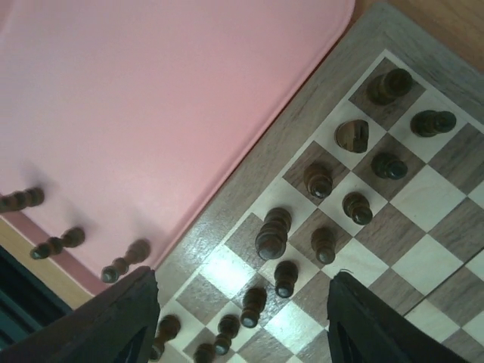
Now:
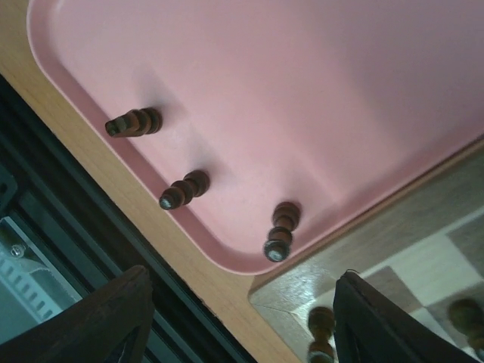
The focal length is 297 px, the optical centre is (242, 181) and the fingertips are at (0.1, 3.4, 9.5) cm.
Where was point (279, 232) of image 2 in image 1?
[116, 261]
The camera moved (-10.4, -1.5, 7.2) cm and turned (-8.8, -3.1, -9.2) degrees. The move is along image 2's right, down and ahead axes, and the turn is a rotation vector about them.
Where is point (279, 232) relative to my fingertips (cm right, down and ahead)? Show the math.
Match in image 1: (116, 261)
Lens distortion: small
Corrected for the turn = (116, 261) rotated by (8.8, 3.1, 9.2) degrees = (130, 194)
Disparity in x = 130 - 279 = -149 px
Pixels from centre = 130 - 242 = -112 px
Depth = (focal length * move right - pixels from centre * move ahead) / disparity = (297 * (-10.4) - (-112) * 7.2) / (-149) = (-3088.8 - (-806.4)) / (-149) = -2282.4 / (-149) = 15.3 cm
Right of the camera = (x - centre x) * depth / focal length = (279 - 242) * 15.3 / 297 = 1.9 cm
Down from the camera = (y - centre y) * depth / focal length = (232 - 181) * 15.3 / 297 = 2.6 cm
From the fingertips = (right, down, depth) - fingertips = (1.9, 2.6, 15.3) - (0.1, 3.4, 9.5) = (1.8, -0.8, 5.8) cm
Between the fingers? no
